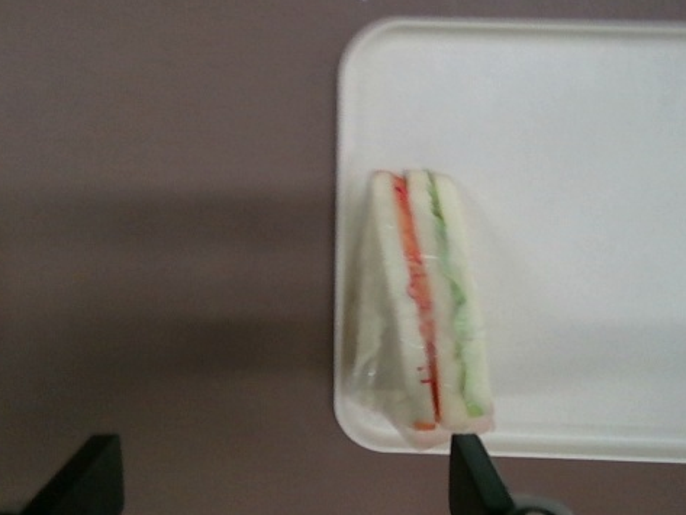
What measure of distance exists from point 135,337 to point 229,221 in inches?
3.93

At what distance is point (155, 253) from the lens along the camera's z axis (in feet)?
1.158

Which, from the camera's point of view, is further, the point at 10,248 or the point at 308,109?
the point at 10,248

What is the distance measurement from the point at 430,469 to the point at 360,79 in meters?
0.252

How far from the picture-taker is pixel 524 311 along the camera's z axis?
0.343 meters

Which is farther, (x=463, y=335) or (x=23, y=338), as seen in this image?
(x=23, y=338)

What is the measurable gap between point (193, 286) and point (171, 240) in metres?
0.032

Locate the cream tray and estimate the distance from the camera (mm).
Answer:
(641,208), 325 mm

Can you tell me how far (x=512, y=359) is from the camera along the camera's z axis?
1.147 feet

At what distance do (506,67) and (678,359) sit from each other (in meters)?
0.208

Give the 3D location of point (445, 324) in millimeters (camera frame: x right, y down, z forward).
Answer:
(51, 33, 278)

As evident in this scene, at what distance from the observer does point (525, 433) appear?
360mm

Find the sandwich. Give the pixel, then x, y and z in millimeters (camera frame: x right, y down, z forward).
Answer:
(421, 305), at (39, 24, 283)

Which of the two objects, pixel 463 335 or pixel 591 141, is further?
pixel 591 141

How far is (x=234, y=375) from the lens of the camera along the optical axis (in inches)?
14.46

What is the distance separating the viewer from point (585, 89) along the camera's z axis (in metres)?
0.313

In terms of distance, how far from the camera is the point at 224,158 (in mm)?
338

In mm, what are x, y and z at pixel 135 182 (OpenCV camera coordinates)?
(-126, -46, 344)

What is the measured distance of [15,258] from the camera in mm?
360
